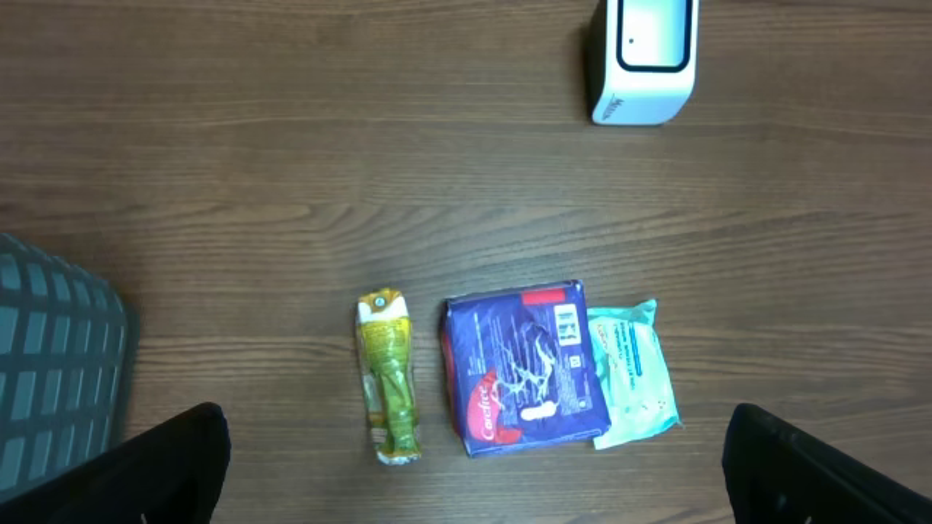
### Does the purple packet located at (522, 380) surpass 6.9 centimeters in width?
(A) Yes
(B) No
A

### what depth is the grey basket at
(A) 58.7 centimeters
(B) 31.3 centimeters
B

